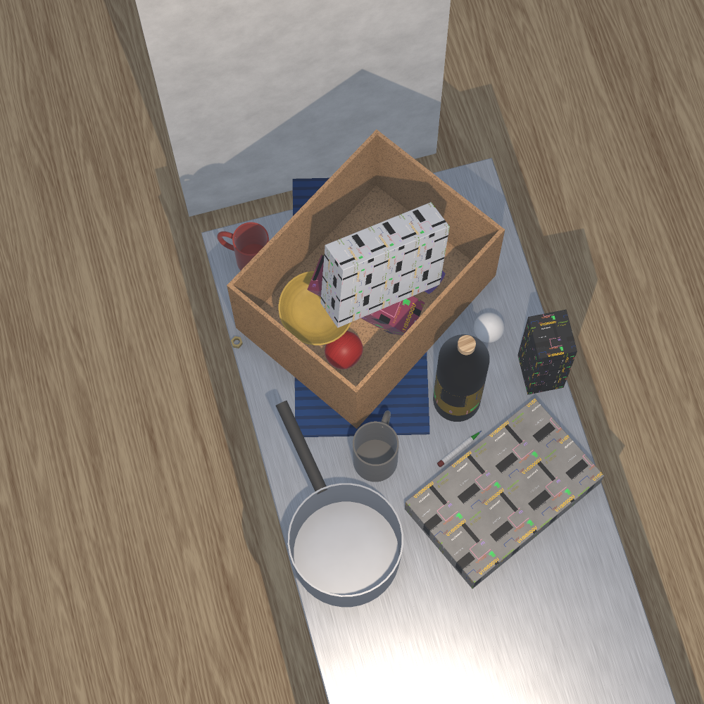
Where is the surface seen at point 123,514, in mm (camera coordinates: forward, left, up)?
(3634, 502, -356)

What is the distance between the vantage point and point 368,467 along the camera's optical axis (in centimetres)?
291.1

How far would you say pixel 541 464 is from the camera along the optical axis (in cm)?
295.1

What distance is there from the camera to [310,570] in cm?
294.6

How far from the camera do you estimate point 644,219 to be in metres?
3.853

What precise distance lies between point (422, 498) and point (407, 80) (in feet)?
3.370

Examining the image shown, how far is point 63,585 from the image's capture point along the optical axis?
3583mm

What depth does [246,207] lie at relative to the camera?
152.36 inches

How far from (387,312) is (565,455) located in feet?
1.341

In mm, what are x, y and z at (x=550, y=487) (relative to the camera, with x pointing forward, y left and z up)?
(2938, -353, -241)

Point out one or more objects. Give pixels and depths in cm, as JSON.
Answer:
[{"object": "mug", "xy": [245, 241], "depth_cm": 313.0}, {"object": "box", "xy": [384, 264], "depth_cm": 280.6}]

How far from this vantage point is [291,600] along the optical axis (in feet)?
11.711

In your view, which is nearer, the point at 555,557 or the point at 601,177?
the point at 555,557

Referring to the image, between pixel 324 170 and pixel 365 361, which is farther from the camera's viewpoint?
pixel 324 170

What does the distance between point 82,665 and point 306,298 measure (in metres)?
1.033

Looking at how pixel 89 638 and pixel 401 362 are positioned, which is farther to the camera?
pixel 89 638

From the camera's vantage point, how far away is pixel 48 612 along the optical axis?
11.695 feet

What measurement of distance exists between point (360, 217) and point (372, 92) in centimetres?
47.4
